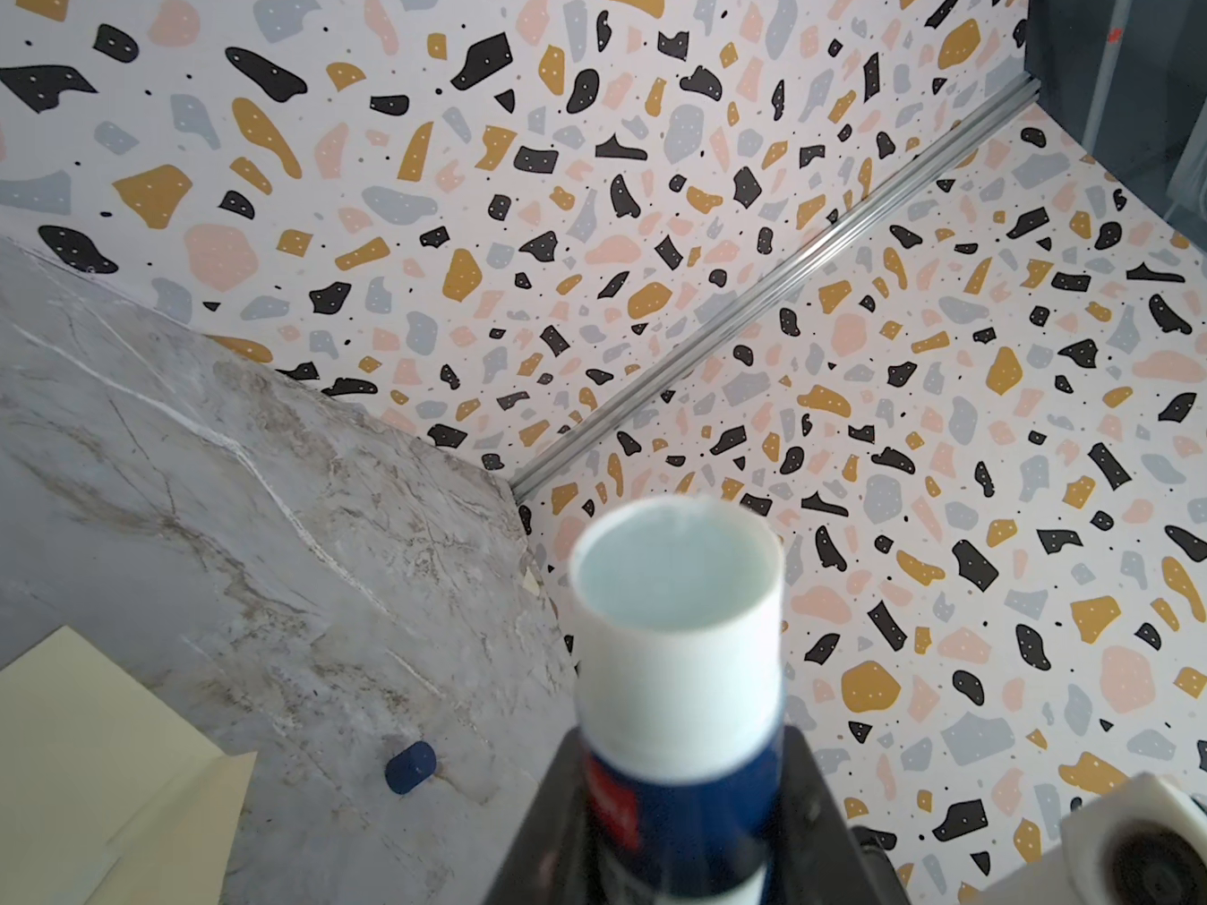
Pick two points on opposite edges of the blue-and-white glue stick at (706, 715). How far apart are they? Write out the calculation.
True size ≈ 2.3 cm
Edge pixels: (578, 715), (781, 715)
Size in the image = 781 - 578 = 203 px
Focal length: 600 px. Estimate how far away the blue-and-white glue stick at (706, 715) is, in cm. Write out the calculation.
Depth = focal length · true size / size in the image = 600 · 2.3 / 203 = 6.8 cm
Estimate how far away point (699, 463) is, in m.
0.877
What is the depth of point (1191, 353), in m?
0.719
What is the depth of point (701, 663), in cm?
6.0
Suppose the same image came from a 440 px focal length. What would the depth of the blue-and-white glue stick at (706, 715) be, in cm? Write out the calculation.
Depth = focal length · true size / size in the image = 440 · 2.3 / 203 = 5.0 cm
